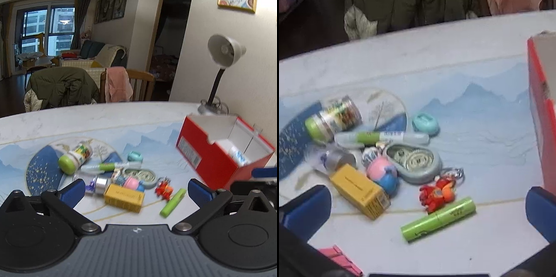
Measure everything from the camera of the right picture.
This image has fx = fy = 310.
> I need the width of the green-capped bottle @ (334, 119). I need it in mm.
41
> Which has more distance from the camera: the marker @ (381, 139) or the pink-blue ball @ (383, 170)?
marker
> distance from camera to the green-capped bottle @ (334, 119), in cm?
44.2
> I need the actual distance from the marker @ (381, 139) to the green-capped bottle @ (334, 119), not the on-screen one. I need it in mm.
85
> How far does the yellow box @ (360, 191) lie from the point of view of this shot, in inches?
13.1
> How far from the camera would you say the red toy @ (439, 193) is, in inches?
13.0
